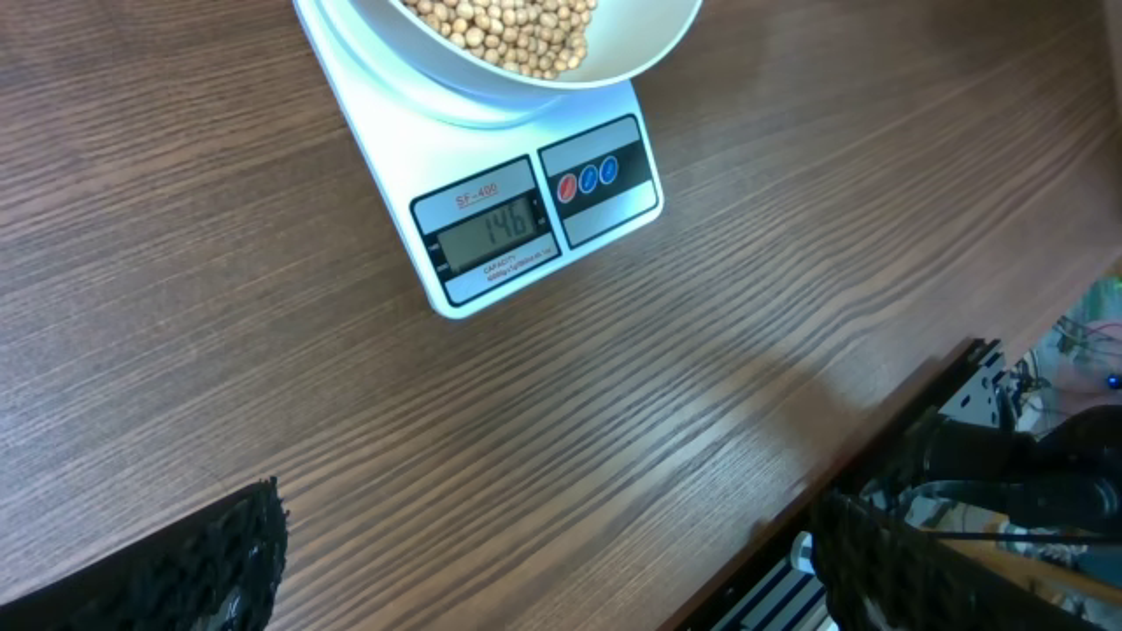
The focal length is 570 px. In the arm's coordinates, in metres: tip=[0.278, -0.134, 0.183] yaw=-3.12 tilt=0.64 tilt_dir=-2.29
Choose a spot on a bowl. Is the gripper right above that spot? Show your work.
Bowl: at (637, 28)
Going straight down, the gripper lands at: (374, 386)
Gap right in the picture ≈ 0.097 m
Gap up in the picture ≈ 0.162 m
Picture right, in the arm's axes = (cos(yaw), sin(yaw)) = (cos(-3.12), sin(-3.12)) = (-1.000, -0.022)
Picture up, in the arm's axes = (-sin(yaw), cos(yaw)) = (0.022, -1.000)
Move = gap right × picture right + gap up × picture up = 0.097 × (-1.000, -0.022) + 0.162 × (0.022, -1.000) = (-0.093, -0.164) m
New position = tip + move = (0.278, -0.134) + (-0.093, -0.164) = (0.185, -0.298) m
Length of the move = √((-0.093)² + (-0.164)²) = 0.189 m
Lined up (within 0.02 m)? 0.189 ≥ 0.02, so no
